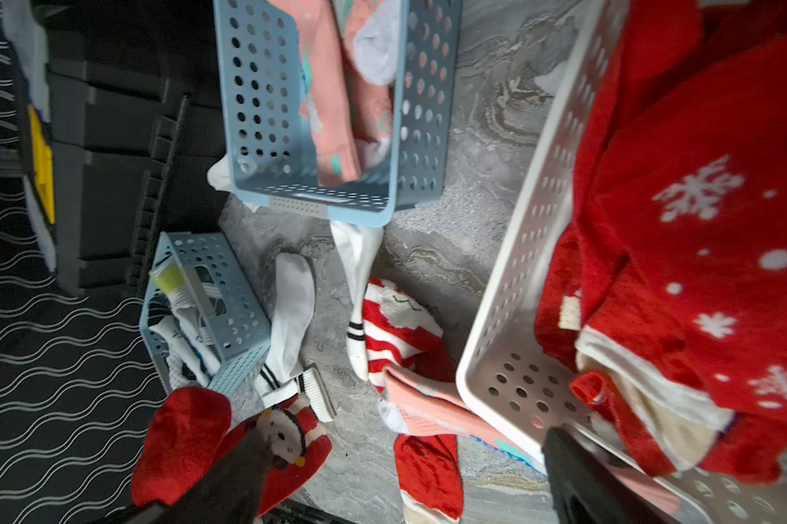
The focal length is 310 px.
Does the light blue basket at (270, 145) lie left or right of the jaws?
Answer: left
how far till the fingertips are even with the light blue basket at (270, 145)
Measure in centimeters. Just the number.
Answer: 29.2
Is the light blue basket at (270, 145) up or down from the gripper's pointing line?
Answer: up
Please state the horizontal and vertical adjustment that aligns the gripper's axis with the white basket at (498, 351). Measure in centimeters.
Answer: 6.5 right and 6.7 down
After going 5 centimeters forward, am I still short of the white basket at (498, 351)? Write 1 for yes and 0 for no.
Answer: 1
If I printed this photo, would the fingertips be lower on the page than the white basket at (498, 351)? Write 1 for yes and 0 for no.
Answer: 1
